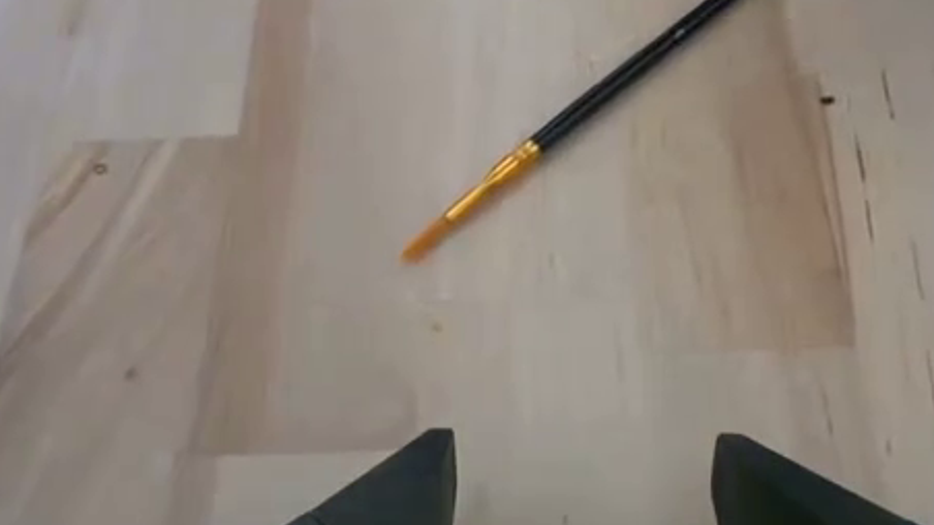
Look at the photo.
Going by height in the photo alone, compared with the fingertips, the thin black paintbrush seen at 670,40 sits higher.
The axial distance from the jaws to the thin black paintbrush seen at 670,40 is 9.0 cm.
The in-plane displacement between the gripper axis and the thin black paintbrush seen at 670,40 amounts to 2.5 cm right and 7.2 cm up.
